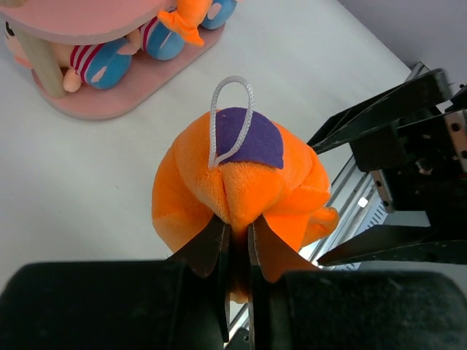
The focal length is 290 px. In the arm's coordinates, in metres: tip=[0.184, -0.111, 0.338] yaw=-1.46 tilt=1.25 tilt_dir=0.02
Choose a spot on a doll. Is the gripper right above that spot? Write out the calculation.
Doll: pixel (99, 65)
Spot straight below the gripper: (239, 212)
Error right in the picture ≈ -0.148 m
Error up in the picture ≈ 0.255 m
Picture right, in the arm's axes = (cos(yaw), sin(yaw)) = (cos(-1.46), sin(-1.46)) = (0.111, -0.994)
Picture up, in the arm's axes = (-sin(yaw), cos(yaw)) = (0.994, 0.111)
Move = error right · picture right + error up · picture up = -0.148 · (0.111, -0.994) + 0.255 · (0.994, 0.111) = (0.237, 0.175) m
Goal = tip + move = (0.184, -0.111) + (0.237, 0.175) = (0.421, 0.064) m
Length of the move = √(0.237² + 0.175²) = 0.295 m
Lined up (within 0.02 m)? 0.295 ≥ 0.02, so no
